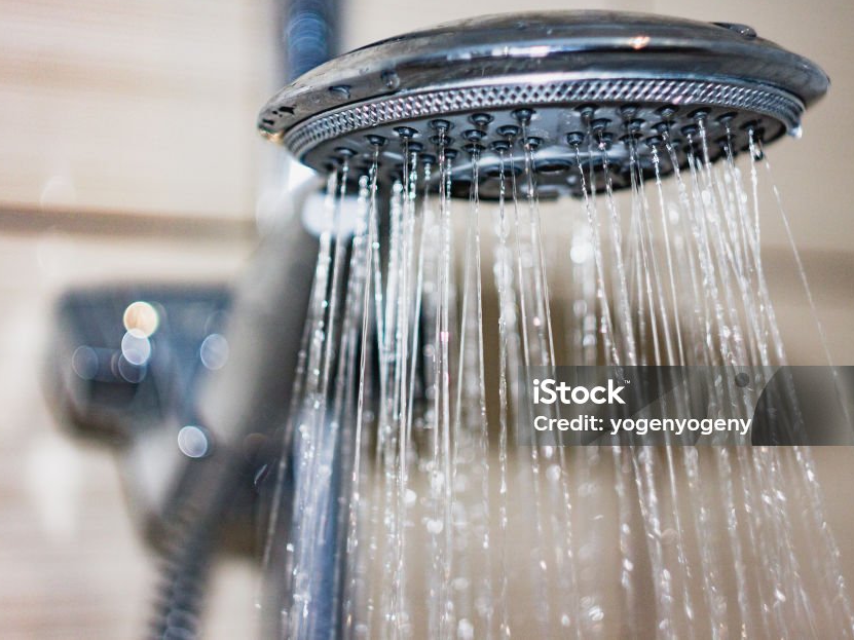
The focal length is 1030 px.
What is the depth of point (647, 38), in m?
0.194
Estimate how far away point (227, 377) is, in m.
0.268
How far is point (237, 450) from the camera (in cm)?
27.0
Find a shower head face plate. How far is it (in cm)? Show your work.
Location: (545, 100)
Opposite edges: (263, 116), (826, 82)
Apparent size = sqrt((826 - 263)^2 + (116 - 82)^2) = 564 px
Real size ≈ 11.2 cm
Depth = focal length * real size / apparent size = 1030 * 11.2 / 564 = 20.5 cm
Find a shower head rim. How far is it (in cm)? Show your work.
Location: (541, 58)
Opposite edges: (263, 108), (810, 62)
Apparent size = sqrt((810 - 263)^2 + (108 - 62)^2) = 549 px
Real size ≈ 10.5 cm
Depth = focal length * real size / apparent size = 1030 * 10.5 / 549 = 19.7 cm
